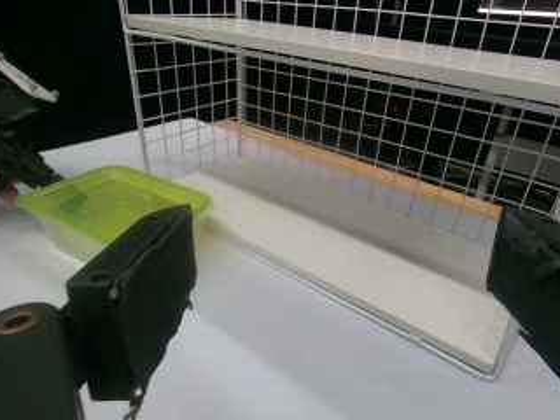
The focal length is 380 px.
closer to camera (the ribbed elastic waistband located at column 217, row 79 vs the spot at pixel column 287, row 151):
not in frame
farther from camera (the container located at column 114, row 205 vs the spot at pixel column 163, row 163):
the spot at pixel column 163, row 163
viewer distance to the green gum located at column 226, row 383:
not in this picture
